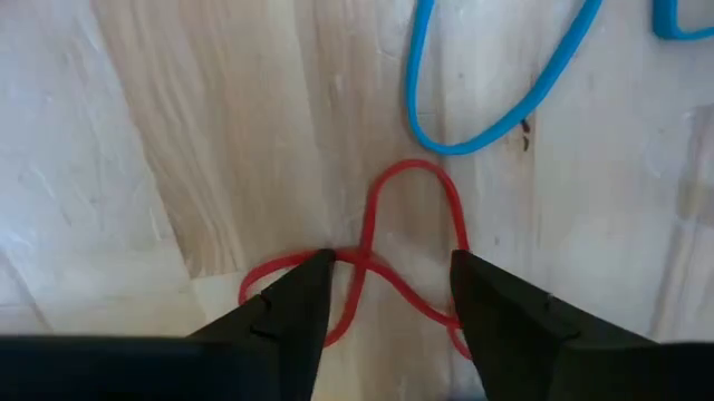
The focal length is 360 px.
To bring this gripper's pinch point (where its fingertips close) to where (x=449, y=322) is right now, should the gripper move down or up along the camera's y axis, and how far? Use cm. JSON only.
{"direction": "down", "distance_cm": 2.0}

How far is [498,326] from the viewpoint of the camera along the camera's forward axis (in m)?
0.076

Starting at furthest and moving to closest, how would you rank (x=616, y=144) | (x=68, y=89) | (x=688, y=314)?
(x=688, y=314), (x=616, y=144), (x=68, y=89)

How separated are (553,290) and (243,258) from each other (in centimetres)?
9.7

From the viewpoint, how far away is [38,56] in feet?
0.246

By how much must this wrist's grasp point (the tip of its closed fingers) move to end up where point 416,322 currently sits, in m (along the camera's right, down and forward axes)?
(0.008, 0.020, 0.005)

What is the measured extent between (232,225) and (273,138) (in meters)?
0.026

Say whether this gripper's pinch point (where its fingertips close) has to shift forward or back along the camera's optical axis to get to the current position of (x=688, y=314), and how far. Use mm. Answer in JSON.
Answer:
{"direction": "forward", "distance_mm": 19}

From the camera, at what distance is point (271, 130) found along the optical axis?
8.7cm

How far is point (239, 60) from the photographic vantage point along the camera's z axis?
8.0 centimetres

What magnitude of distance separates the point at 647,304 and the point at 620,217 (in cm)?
4.0

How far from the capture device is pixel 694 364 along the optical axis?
36mm

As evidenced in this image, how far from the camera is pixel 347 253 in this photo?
102 mm

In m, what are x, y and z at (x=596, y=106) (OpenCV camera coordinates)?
(0.062, -0.025, 0.094)

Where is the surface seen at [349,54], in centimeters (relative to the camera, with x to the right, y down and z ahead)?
(-0.2, -3.4, 8.2)

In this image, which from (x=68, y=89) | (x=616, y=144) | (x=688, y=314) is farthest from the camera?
(x=688, y=314)

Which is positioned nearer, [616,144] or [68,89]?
[68,89]

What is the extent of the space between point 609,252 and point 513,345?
2.60 inches

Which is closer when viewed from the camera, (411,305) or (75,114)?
(75,114)

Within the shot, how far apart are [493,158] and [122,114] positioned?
9.1 cm

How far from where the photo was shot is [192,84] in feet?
0.264

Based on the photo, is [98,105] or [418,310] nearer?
[98,105]

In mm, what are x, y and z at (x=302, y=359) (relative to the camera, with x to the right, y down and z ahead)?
(-11, 32, 74)

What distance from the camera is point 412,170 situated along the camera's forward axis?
9.5 centimetres

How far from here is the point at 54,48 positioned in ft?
0.245

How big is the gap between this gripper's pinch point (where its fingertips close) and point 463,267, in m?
0.023

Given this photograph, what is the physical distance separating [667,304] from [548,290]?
4.8 centimetres
